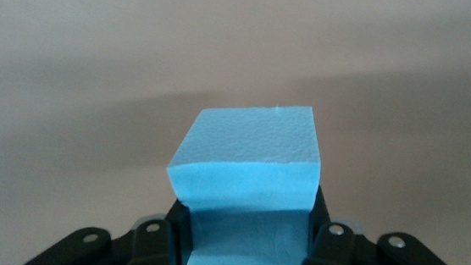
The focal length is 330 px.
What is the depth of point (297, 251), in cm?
13.5
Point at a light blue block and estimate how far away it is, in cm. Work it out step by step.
Position in the image: (243, 169)
Edge pixels: (178, 196), (314, 196)
Size in the image = 314 - 178 = 136 px
True size ≈ 5.4 cm
Depth = focal length * true size / size in the image = 330 * 5.4 / 136 = 13.1 cm
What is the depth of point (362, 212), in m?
0.375
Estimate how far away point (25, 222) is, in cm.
35.4
